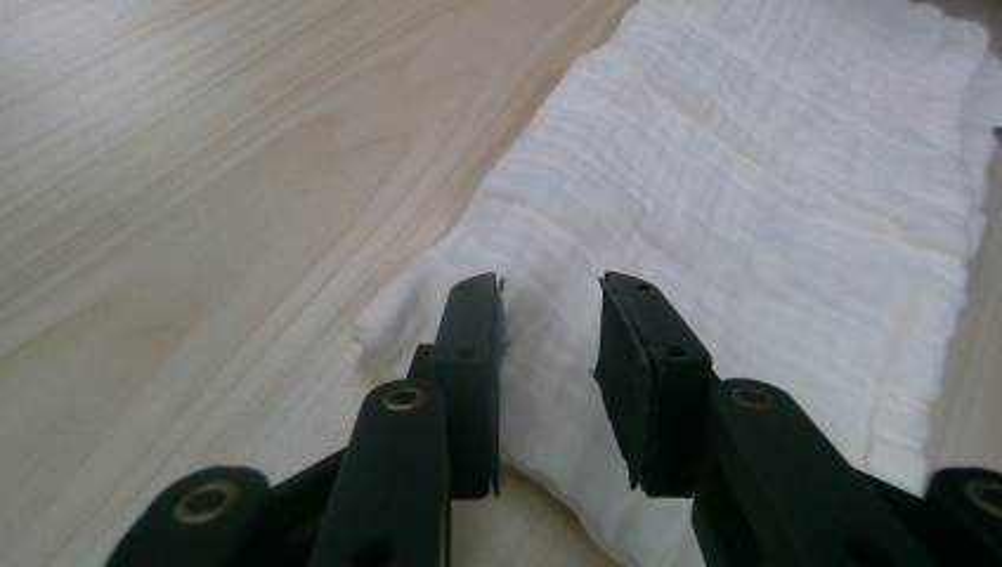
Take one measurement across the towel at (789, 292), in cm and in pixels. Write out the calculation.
True span ≈ 14.8 cm
Edge pixels: (554, 92), (930, 412)
Span in the image = √((930 - 554)² + (412 - 92)²) = 494 px
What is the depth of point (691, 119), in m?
0.178
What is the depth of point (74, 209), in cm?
12.9
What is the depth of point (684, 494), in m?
0.077
